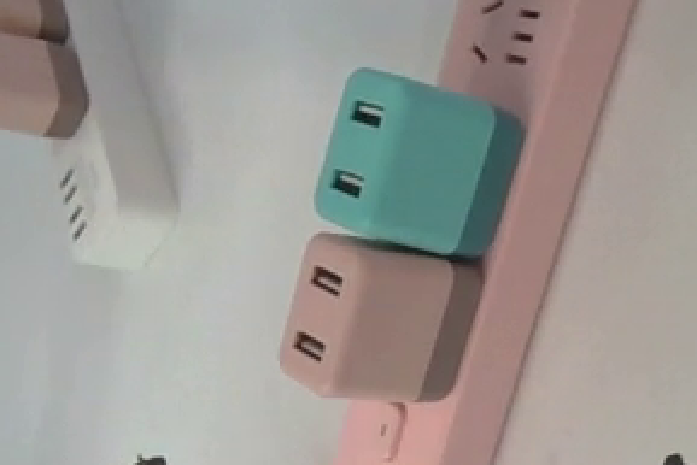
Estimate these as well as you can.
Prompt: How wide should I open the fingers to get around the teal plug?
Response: Around 49 millimetres, I'd say.

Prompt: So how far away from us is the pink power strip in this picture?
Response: 309 millimetres from the camera.

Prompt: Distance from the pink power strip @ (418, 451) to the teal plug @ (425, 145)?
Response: About 93 millimetres.

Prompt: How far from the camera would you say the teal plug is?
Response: Roughly 262 millimetres from the viewpoint.

